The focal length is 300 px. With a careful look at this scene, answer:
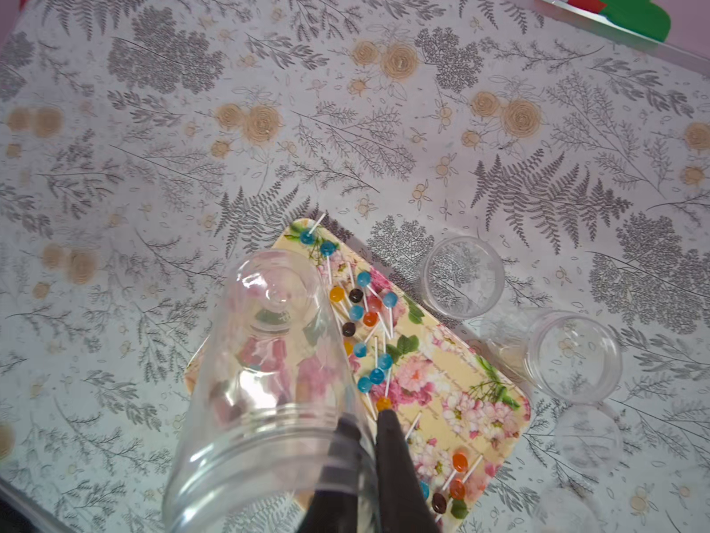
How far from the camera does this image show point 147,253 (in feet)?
1.174

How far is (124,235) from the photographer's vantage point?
0.364 metres

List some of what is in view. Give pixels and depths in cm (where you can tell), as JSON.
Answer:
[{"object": "candies", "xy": [369, 318], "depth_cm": 31.0}, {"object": "clear jar", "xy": [262, 369]}]

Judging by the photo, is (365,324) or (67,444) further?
(67,444)

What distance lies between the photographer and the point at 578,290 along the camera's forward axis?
0.294m

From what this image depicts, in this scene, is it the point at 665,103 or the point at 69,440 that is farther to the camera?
the point at 69,440

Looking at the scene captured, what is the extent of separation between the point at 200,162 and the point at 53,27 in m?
0.284

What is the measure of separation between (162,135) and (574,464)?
1.839 ft

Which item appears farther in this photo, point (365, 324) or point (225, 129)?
point (225, 129)

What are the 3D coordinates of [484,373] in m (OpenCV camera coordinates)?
(0.130, 0.100, 0.297)

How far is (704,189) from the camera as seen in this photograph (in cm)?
28.7

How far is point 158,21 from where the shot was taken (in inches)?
15.09

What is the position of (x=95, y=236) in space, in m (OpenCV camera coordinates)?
(-0.312, -0.034, 0.369)

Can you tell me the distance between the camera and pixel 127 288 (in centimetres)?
35.8

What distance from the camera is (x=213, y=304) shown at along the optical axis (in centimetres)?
34.2

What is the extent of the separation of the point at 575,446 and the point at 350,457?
0.324 meters

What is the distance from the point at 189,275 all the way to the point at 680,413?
0.520 metres

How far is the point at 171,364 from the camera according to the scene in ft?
1.126
